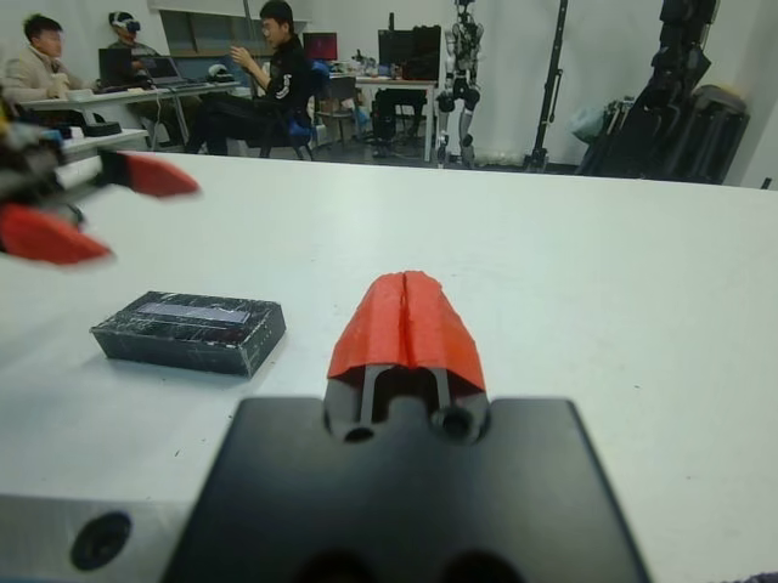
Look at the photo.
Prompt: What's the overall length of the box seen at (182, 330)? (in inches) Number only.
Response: 5

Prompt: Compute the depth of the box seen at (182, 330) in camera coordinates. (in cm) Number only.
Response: 24

